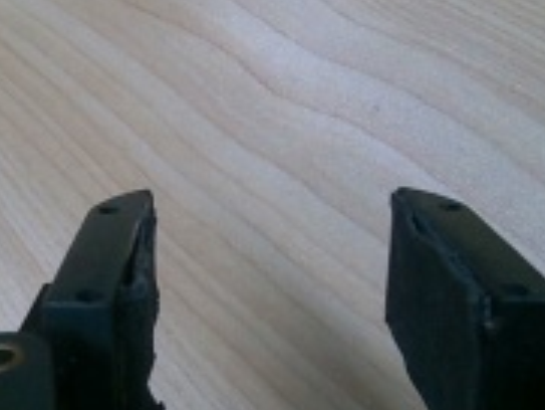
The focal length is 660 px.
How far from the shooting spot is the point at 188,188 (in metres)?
0.155

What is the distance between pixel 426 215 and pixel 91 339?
4.7cm

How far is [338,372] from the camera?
0.438ft

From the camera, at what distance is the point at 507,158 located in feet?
0.482

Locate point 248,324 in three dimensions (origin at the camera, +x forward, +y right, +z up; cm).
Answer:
(14.0, -0.5, -2.5)

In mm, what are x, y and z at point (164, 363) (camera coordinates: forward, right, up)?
(139, -23, -34)

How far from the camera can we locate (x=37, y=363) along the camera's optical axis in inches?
2.55

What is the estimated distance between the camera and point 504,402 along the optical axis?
74 millimetres

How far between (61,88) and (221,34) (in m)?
0.045

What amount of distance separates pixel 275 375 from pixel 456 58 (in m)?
0.085

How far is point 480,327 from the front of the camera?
0.236 feet

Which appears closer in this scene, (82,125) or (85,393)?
(85,393)

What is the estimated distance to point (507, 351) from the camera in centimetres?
7.2

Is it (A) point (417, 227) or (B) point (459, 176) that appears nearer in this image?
(A) point (417, 227)

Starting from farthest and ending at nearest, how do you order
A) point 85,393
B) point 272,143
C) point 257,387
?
point 272,143 → point 257,387 → point 85,393

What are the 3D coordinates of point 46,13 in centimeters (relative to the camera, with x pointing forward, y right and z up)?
(18.3, -6.5, 5.5)

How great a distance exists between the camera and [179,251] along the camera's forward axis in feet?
0.487

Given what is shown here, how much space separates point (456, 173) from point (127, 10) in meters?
0.098

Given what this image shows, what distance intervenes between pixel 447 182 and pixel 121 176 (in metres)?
0.076

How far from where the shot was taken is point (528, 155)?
146mm

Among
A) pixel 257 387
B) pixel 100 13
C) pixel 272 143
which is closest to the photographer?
pixel 257 387
